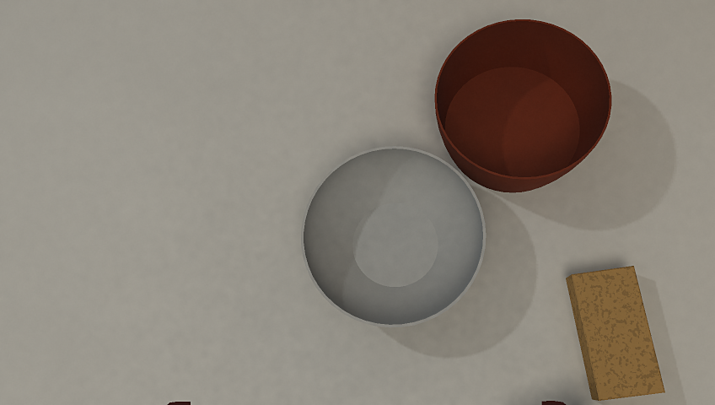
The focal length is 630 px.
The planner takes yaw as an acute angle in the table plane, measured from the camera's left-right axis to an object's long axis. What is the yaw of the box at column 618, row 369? About 83 degrees.
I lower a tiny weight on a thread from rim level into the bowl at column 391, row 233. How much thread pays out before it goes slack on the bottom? About 1.4 inches.
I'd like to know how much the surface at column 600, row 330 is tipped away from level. About 0 degrees.
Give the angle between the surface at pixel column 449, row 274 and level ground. About 42 degrees.
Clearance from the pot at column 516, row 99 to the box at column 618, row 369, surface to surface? About 2.3 inches.
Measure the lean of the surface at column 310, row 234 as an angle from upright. About 22 degrees.
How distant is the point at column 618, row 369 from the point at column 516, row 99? About 7.6 inches.
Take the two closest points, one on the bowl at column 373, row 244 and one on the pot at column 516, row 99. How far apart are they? About 0.2 inches.
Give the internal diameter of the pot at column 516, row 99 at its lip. About 4.2 inches.
